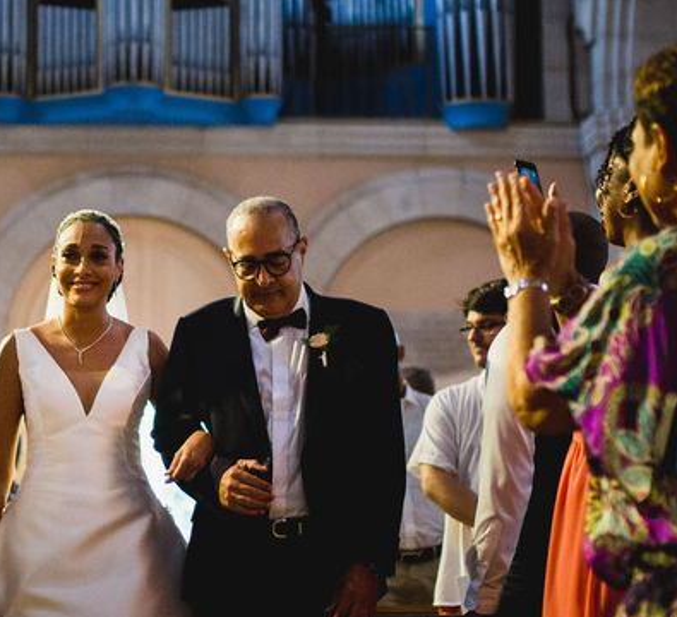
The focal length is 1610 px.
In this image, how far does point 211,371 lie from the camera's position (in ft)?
13.6

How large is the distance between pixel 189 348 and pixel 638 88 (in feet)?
6.24

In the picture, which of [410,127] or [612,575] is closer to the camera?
[612,575]

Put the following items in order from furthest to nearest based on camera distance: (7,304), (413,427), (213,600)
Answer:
(7,304)
(413,427)
(213,600)

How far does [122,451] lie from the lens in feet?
14.2

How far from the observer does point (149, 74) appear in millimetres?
11709

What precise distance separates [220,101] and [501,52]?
2114 millimetres

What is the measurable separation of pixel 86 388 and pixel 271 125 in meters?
7.94

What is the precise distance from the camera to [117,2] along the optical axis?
11.8m

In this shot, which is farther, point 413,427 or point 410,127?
point 410,127

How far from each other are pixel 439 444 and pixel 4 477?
1.86 meters

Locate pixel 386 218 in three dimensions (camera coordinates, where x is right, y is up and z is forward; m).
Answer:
(0.35, 0.67, 12.08)

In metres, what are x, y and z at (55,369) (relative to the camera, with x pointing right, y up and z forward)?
(-0.77, -0.17, 4.36)

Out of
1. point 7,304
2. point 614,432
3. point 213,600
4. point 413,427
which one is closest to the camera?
point 614,432

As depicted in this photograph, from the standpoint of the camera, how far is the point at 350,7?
12.7 m

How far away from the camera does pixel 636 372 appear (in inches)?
92.7

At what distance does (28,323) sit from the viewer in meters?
11.8

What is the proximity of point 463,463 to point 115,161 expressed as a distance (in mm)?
6944

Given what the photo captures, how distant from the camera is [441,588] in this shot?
5629mm

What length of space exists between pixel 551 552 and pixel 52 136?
9.29 meters

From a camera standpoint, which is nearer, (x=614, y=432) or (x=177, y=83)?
(x=614, y=432)

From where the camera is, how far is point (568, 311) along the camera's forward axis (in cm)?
348

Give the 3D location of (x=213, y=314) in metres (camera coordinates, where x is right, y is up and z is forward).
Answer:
(-0.33, -0.02, 4.21)
